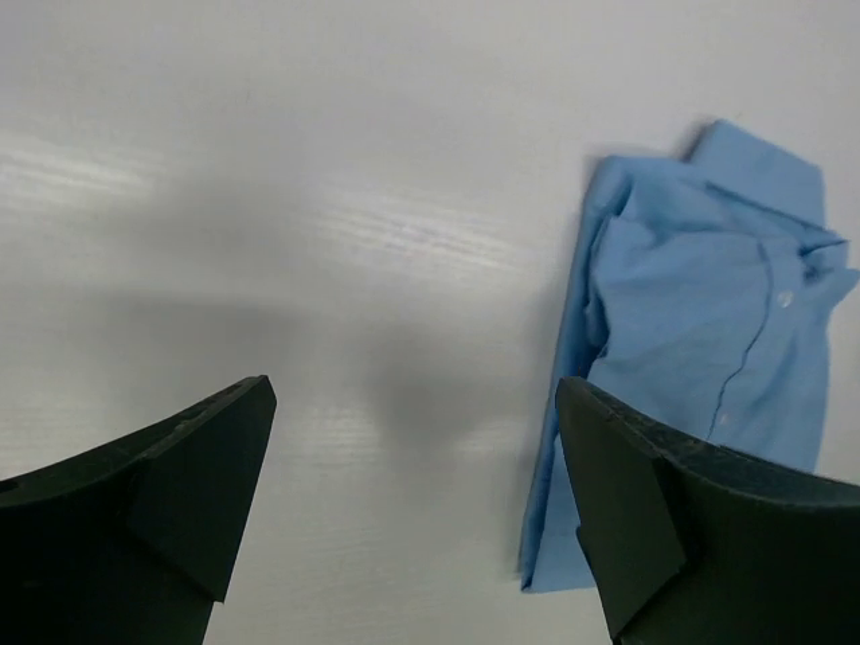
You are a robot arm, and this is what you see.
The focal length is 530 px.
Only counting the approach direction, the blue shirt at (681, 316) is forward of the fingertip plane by 12.2cm.
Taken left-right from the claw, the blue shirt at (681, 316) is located 15.5cm to the right.
